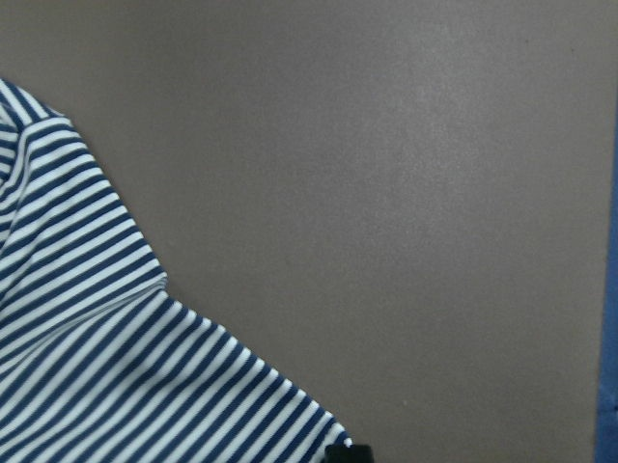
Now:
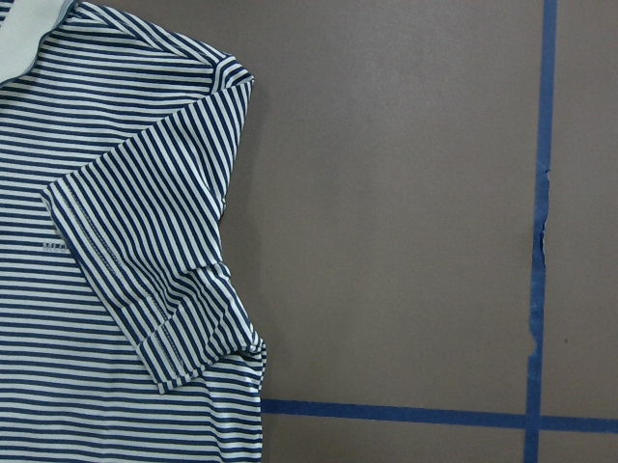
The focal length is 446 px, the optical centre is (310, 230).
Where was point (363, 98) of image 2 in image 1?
[287, 221]
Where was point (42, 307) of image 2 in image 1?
out of view
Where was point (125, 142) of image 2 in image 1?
out of view
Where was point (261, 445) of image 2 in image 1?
out of view
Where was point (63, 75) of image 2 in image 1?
out of view
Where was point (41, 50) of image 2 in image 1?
out of view
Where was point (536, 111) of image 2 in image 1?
[598, 286]
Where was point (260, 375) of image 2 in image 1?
out of view
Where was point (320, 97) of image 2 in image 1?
[209, 209]
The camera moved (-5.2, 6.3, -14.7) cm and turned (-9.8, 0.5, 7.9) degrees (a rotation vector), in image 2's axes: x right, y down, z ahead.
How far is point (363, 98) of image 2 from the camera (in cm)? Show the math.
Same point in image 1: (287, 221)
Lens distortion: small
With the camera's turn undone = (287, 221) rotated by (9.8, -0.5, -7.9) degrees = (276, 147)
Disparity in x = 276 - 363 = -87 px
Pixels from centre = 276 - 310 = -34 px
Depth = (focal length · move right - pixels from centre · move ahead) / disparity = (446 · (-5.2) - (-34) · (-14.7)) / (-87) = (-2319.2 - 499.8) / (-87) = -2819 / (-87) = 32.4 cm
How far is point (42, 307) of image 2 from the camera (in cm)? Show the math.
Same point in image 1: out of view, so can't triangulate
Depth ≈ 30.2 cm
